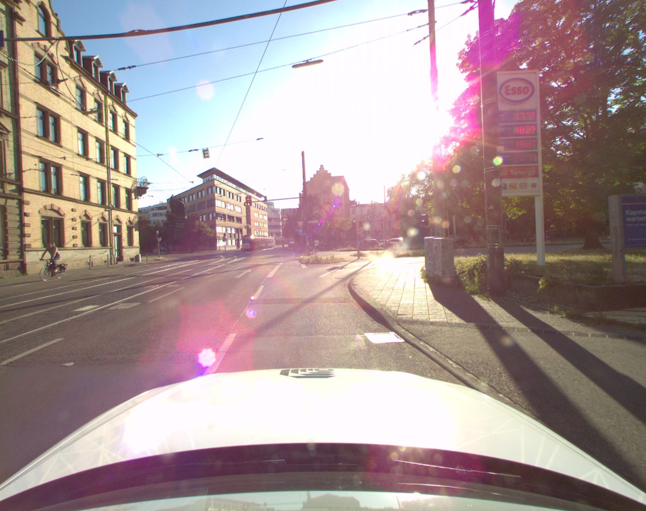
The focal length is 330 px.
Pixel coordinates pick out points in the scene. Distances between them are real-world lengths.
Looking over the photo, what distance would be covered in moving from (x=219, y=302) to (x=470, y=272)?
23.1ft

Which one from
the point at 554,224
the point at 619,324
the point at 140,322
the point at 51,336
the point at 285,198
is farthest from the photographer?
the point at 285,198

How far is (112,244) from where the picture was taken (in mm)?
27961

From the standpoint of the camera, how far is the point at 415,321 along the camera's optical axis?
6.16 m

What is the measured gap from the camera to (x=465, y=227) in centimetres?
5423

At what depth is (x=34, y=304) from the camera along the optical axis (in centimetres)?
896

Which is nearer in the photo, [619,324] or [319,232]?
[619,324]

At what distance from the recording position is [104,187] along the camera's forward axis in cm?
2685

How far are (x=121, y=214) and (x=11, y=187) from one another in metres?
12.2

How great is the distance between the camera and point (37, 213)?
752 inches

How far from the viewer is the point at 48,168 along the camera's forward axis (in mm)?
20174

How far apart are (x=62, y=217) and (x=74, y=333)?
68.8 ft

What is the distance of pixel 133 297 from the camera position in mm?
9670

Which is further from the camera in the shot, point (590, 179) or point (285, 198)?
point (285, 198)

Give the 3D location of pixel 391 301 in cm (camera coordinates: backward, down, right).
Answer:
(-779, 105, 155)

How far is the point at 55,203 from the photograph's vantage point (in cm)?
2066

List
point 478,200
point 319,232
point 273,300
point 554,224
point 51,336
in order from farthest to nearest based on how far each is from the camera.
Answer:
point 319,232
point 478,200
point 554,224
point 273,300
point 51,336

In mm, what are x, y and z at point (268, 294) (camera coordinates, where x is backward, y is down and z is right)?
(-10027, 1158, -1706)

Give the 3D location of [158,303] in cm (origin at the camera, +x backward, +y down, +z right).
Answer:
(-860, 126, -443)

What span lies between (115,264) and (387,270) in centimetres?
2445

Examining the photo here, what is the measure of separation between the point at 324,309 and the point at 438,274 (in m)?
4.23

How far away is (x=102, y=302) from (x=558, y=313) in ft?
34.8
